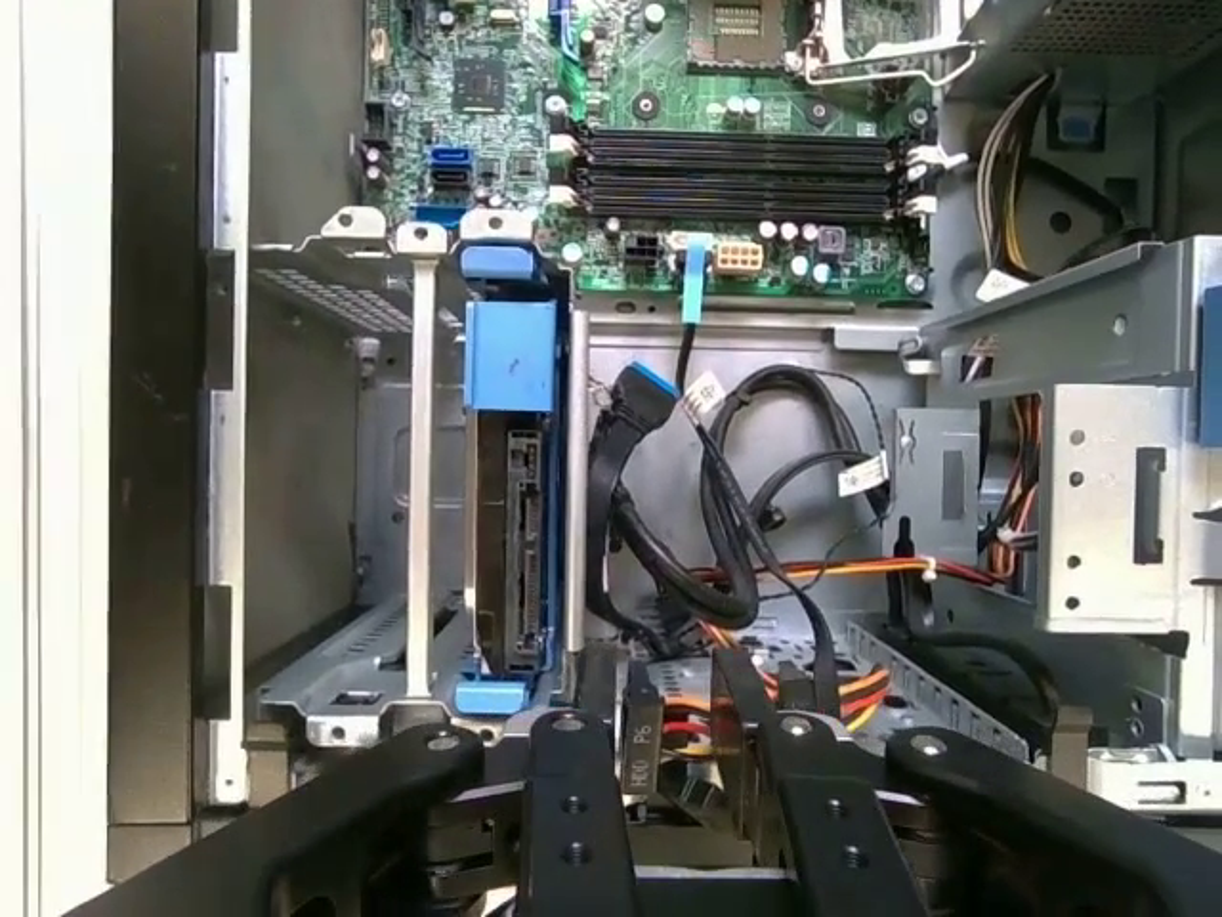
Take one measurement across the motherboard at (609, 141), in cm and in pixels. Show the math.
Real size ≈ 22.9 cm
Edges: (364, 127), (904, 159)
Apparent size = √((904 − 364)² + (159 − 127)²) = 541 px
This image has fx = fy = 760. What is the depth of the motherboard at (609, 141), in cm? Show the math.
Distance = focal length × real size ÷ apparent size = 760 × 22.9 ÷ 541 = 32.2 cm
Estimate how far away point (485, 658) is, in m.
0.189
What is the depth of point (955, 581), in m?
0.289
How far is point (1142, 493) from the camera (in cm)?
18.4
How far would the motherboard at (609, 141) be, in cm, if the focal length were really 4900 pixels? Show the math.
Distance = focal length × real size ÷ apparent size = 4900 × 22.9 ÷ 541 = 207.4 cm
